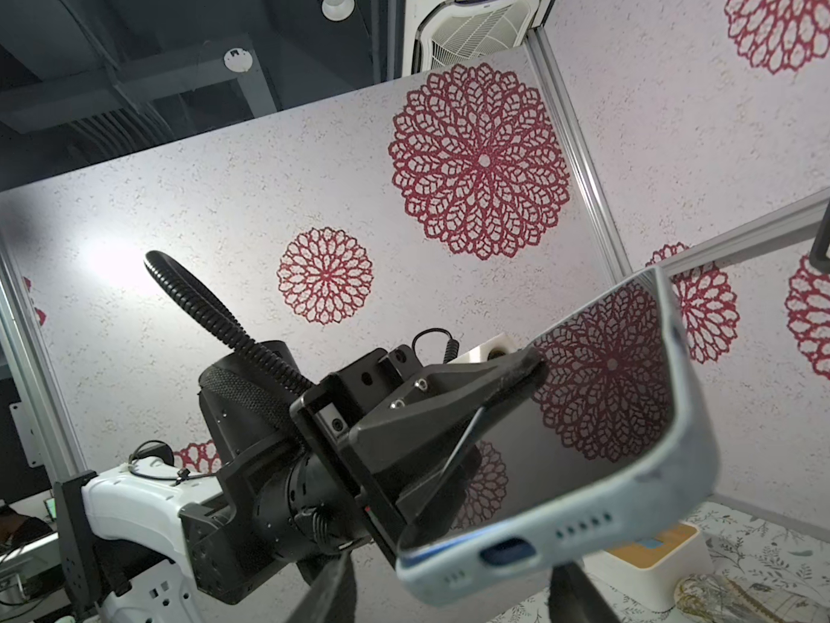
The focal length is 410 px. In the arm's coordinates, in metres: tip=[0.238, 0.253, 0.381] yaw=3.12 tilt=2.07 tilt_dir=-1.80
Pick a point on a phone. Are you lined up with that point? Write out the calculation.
Phone: at (633, 464)
Where the gripper would land if lowered vertically: (450, 584)
Error right in the image ~ 0.037 m
Error up in the image ~ -0.035 m (measured in the arm's xy plane; from this camera angle, the point appears above the landing spot)
Image right, in the arm's axes = (cos(yaw), sin(yaw)) = (cos(3.12), sin(3.12)) = (-1.000, 0.022)
Image up, in the arm's axes = (-sin(yaw), cos(yaw)) = (-0.022, -1.000)
Move = error right * image right + error up * image up = 0.037 * (-1.000, 0.022) + (-0.035) * (-0.022, -1.000) = (-0.036, 0.036) m
Goal = tip + move = (0.238, 0.253) + (-0.036, 0.036) = (0.202, 0.289) m
Distance to move = sqrt((-0.036)**2 + 0.036**2) = 0.051 m
Lined up (within 0.02 m)? 0.051 >= 0.02, so no
